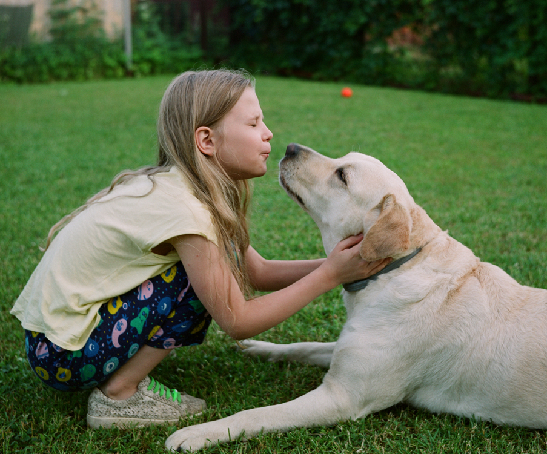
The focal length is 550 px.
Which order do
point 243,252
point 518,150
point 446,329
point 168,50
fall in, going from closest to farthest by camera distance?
1. point 446,329
2. point 243,252
3. point 518,150
4. point 168,50

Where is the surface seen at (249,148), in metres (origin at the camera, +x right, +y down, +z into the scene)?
(-0.11, -0.37, 2.54)

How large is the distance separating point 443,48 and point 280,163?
1188 centimetres

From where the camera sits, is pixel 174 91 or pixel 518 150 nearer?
pixel 174 91

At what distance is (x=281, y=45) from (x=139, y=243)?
50.7 feet

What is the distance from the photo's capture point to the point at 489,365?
226 centimetres

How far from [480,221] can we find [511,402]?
8.71ft

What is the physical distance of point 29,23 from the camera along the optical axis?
46.8 ft

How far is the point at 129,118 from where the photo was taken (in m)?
9.45

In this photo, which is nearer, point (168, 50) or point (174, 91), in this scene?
point (174, 91)

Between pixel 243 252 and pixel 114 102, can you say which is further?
pixel 114 102

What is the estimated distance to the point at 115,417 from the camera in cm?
238

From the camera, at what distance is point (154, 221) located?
2.26 metres

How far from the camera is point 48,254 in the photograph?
2.47 metres

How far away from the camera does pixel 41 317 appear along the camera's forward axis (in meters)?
2.34

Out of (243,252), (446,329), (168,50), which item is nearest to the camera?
(446,329)

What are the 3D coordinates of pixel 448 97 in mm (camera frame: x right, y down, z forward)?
(3883, -2869, 12148)

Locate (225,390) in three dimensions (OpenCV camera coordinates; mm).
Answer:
(-231, 790, 2641)

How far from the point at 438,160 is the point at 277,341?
174 inches

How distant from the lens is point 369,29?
47.5 ft

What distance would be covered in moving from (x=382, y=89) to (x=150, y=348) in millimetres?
12017

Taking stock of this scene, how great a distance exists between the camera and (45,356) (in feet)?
7.71

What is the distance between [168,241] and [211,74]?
0.84 meters
